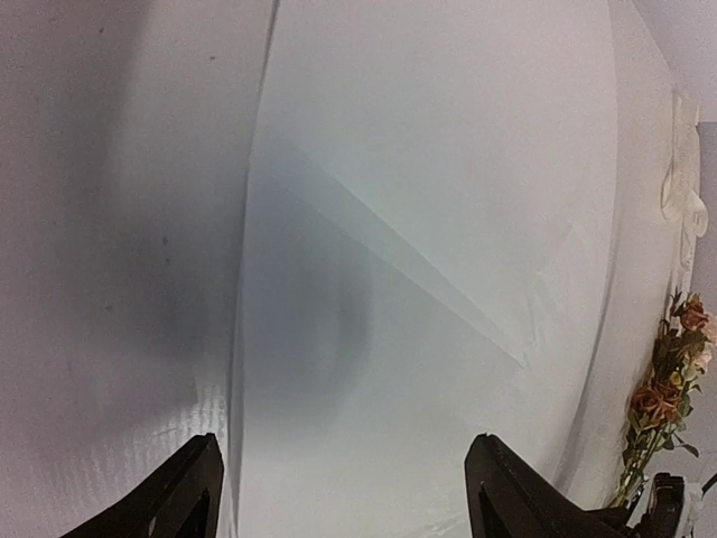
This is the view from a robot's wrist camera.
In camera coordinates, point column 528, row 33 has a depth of 0.171 m.
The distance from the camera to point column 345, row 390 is 0.137 m.
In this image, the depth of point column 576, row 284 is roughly 0.223 m.
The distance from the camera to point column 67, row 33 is 0.074 m.
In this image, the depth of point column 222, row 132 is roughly 0.103 m.
